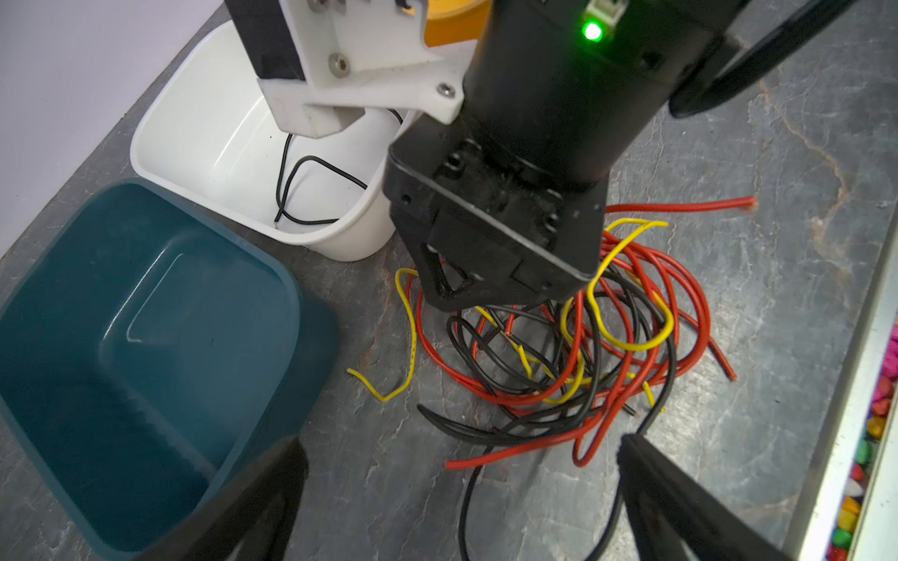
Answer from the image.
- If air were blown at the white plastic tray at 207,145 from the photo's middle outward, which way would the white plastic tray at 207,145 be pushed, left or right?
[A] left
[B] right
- [A] left
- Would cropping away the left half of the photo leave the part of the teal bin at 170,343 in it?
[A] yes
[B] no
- [B] no
